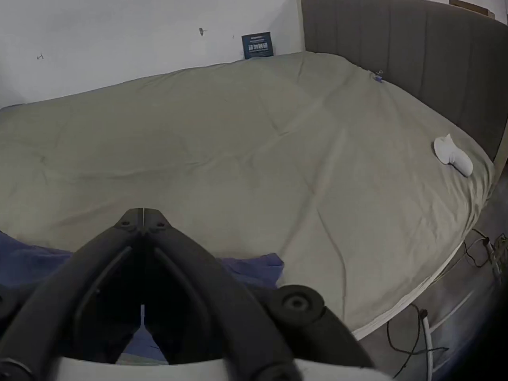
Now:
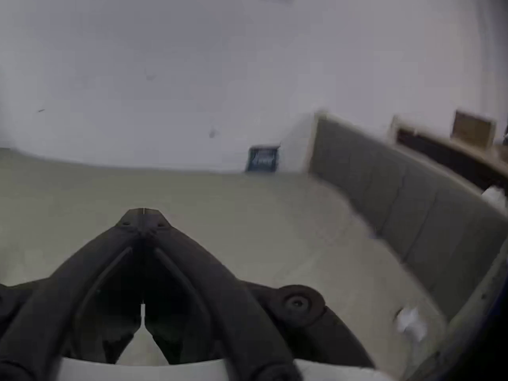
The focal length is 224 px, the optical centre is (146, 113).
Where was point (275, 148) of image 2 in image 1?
[267, 33]
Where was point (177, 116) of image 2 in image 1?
[164, 21]
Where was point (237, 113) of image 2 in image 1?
[219, 6]
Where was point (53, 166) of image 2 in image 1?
[61, 101]
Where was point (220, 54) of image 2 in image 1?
out of view
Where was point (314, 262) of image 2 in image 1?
[323, 106]
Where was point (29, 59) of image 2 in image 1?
[16, 15]
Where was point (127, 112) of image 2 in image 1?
[116, 30]
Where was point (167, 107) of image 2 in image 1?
[152, 15]
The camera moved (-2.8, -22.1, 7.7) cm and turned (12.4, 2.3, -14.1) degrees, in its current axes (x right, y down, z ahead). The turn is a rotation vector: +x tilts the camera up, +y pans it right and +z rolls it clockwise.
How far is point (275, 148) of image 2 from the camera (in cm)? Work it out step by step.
In image 1: (267, 33)
Lens distortion: too large to triangulate
Depth: about 109.8 cm
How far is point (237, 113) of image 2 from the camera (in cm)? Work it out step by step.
In image 1: (219, 6)
Lens distortion: too large to triangulate
Depth: about 110.2 cm
